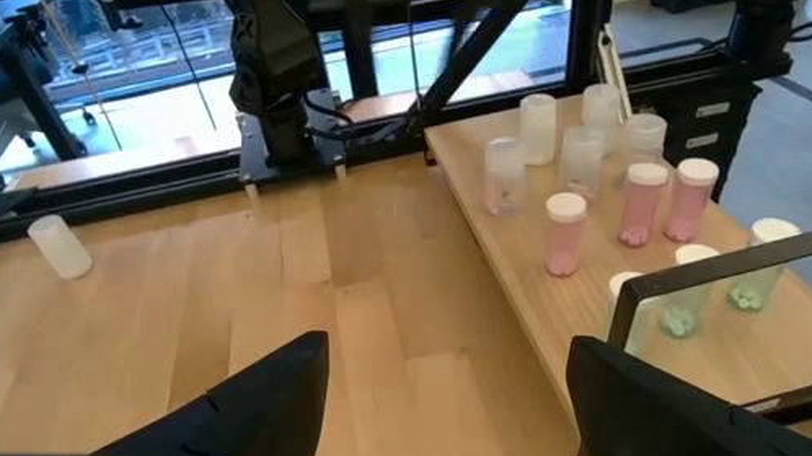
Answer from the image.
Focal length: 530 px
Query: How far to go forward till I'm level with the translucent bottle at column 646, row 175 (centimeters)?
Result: Approx. 28.1 cm.
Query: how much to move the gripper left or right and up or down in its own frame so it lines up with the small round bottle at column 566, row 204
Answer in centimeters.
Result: It's 10.4 cm to the right and 2.9 cm down.
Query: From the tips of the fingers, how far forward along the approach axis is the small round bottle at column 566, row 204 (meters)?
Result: 0.266 m ahead.
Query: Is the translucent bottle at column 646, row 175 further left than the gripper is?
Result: No.
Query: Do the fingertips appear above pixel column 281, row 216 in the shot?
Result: No.
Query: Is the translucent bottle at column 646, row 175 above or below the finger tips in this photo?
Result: In the photo, the translucent bottle at column 646, row 175 is above the finger tips.
